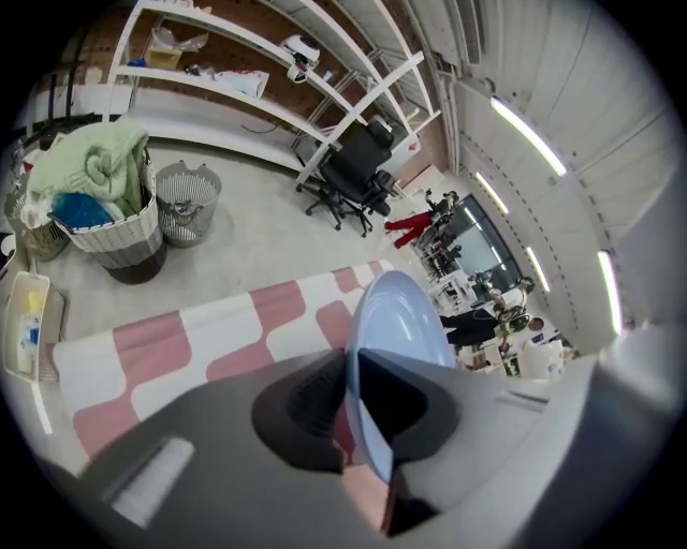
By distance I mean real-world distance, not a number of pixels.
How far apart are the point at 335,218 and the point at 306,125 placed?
988 millimetres

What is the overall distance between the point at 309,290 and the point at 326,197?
161.0 centimetres

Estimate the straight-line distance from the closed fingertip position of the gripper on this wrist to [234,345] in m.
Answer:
0.114

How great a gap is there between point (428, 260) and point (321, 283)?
5050mm

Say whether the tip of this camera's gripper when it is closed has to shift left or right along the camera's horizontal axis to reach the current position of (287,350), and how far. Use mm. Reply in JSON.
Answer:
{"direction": "left", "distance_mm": 72}

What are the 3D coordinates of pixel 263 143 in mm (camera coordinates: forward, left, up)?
(1321, 881, 1383)

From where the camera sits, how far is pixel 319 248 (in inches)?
54.76

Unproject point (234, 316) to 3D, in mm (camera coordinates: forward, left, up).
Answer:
(137, 110, -43)

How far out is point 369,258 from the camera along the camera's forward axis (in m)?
1.960

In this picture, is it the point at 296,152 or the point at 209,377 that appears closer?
the point at 209,377

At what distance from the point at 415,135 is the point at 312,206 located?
2.004 metres

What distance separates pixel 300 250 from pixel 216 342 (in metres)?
1.154

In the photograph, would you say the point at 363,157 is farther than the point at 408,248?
No

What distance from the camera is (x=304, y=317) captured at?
19.5cm

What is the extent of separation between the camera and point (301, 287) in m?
0.212

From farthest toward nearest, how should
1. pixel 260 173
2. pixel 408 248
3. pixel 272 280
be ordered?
1. pixel 408 248
2. pixel 260 173
3. pixel 272 280

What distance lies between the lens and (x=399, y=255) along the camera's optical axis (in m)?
2.927

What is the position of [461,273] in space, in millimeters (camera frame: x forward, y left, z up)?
(2574, -2072, -13)

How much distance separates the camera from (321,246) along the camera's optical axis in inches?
56.09

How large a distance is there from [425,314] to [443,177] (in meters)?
4.973

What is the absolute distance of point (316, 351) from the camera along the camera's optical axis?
182 millimetres

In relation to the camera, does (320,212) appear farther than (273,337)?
Yes

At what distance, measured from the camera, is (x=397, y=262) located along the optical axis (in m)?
2.655

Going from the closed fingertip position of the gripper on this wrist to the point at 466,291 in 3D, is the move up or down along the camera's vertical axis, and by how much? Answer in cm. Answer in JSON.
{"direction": "down", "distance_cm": 26.8}

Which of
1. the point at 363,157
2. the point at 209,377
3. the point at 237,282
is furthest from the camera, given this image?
the point at 363,157

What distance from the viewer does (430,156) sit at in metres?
3.387

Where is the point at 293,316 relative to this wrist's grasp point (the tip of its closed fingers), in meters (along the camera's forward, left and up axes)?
(0.075, 0.072, 0.001)
